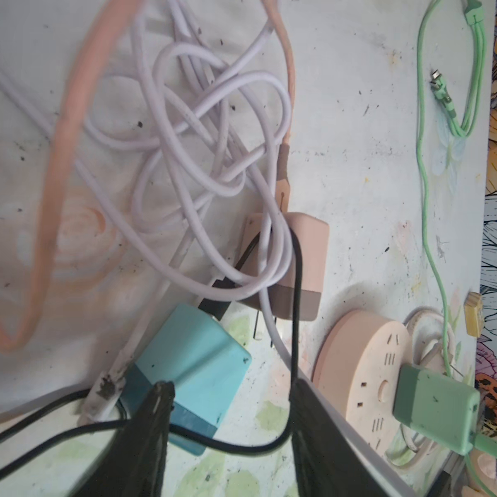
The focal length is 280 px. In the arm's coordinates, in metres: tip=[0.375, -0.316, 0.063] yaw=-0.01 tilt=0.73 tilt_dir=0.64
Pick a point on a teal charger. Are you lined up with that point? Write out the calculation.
Teal charger: at (193, 356)
Where the gripper would land if it went straight down: (196, 372)
Gap right in the picture ≈ 0.000 m
Gap up in the picture ≈ 0.005 m
Picture right, in the arm's axes = (cos(yaw), sin(yaw)) = (cos(-0.01), sin(-0.01)) = (1.000, -0.010)
Picture up, in the arm's axes = (-sin(yaw), cos(yaw)) = (0.010, 1.000)
Move = gap right · picture right + gap up · picture up = 0.000 · (1.000, -0.010) + 0.005 · (0.010, 1.000) = (0.000, 0.005) m
Target = tip + move = (0.375, -0.316) + (0.000, 0.005) = (0.375, -0.311) m
Distance to move = √(0.000² + 0.005²) = 0.005 m
Lined up (within 0.02 m)? 0.005 < 0.02, so yes
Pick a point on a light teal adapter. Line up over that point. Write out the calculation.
Light teal adapter: at (436, 404)
Where the gripper would land if it went straight down: (196, 372)
Gap right in the picture ≈ 0.180 m
Gap up in the picture ≈ -0.066 m
Picture right, in the arm's axes = (cos(yaw), sin(yaw)) = (cos(-0.01), sin(-0.01)) = (1.000, -0.010)
Picture up, in the arm's axes = (-sin(yaw), cos(yaw)) = (0.010, 1.000)
Move = gap right · picture right + gap up · picture up = 0.180 · (1.000, -0.010) + (-0.066) · (0.010, 1.000) = (0.179, -0.068) m
Target = tip + move = (0.375, -0.316) + (0.179, -0.068) = (0.554, -0.384) m
Distance to move = √(0.179² + (-0.068)²) = 0.191 m
Lined up before moving (within 0.02 m)? 0.191 ≥ 0.02, so no
